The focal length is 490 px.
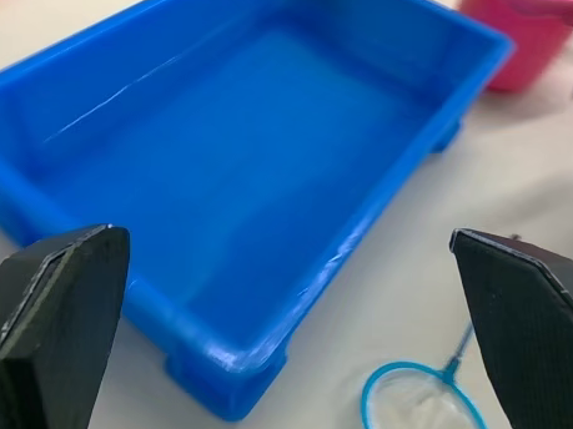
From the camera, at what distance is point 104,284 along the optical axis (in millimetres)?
83

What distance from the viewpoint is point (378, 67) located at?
0.354m

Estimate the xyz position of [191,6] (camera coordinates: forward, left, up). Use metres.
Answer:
(0.293, 0.057, 0.126)

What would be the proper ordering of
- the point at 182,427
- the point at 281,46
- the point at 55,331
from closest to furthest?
the point at 55,331, the point at 182,427, the point at 281,46

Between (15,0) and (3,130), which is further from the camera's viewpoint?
(15,0)

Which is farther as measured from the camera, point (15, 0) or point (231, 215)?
point (15, 0)

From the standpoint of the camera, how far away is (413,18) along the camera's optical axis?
0.319 meters

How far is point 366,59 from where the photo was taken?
356 mm

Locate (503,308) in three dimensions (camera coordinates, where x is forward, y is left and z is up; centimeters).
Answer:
(7.9, -3.5, -1.5)

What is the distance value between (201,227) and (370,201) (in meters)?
0.095

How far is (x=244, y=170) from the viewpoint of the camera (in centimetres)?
28.6

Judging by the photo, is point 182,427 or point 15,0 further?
point 15,0

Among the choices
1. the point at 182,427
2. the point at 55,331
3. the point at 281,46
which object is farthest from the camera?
the point at 281,46

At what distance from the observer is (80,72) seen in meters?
0.248

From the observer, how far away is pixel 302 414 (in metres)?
0.213

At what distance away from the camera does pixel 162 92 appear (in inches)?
12.18

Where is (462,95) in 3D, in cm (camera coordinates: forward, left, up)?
(27.2, -9.8, 6.7)

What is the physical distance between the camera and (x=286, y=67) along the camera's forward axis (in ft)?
1.136

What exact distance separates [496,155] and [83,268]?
329 millimetres

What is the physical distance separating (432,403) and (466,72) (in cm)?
21.1

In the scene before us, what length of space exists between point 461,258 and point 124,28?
0.746ft

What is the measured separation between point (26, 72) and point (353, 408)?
0.702ft

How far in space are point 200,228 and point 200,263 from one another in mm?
21
